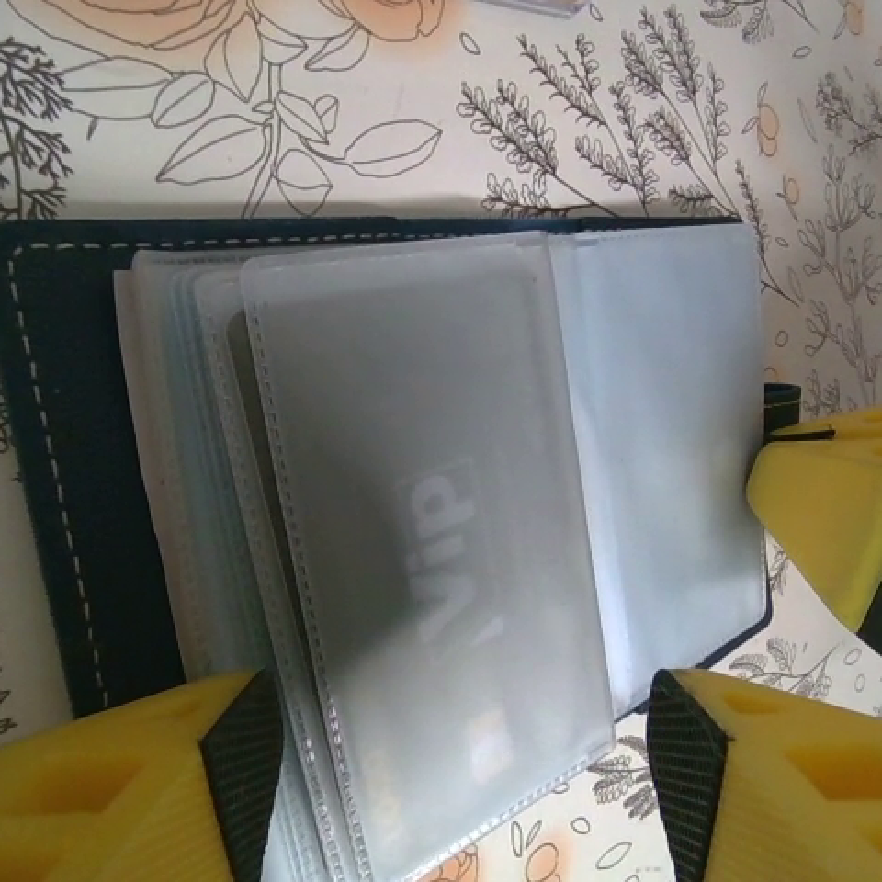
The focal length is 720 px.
<question>Camera view: the navy cover at x=59, y=478 left or right of the gripper? Format: JSON</question>
<answer>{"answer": "left"}</answer>
<question>If the hand keeps moving straight where it points, how far until the fingertips are level with the navy cover at x=59, y=478 (cm)? Format: JSON</question>
<answer>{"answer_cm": 0.7}</answer>
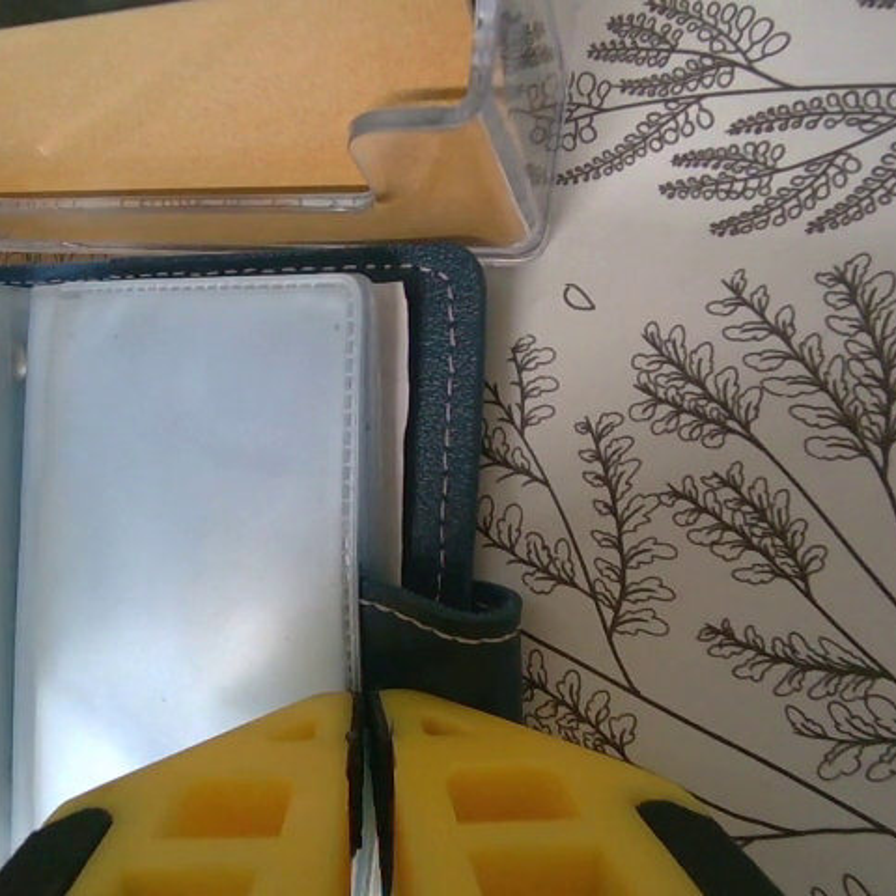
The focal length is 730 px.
<question>Camera view: the orange-tan credit card at x=189, y=103 left or right of the gripper? Format: JSON</question>
<answer>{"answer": "left"}</answer>
<question>If the hand keeps moving straight where it points, how far until the fingertips are level with the orange-tan credit card at x=189, y=103 (cm)? Format: JSON</question>
<answer>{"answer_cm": 1.6}</answer>
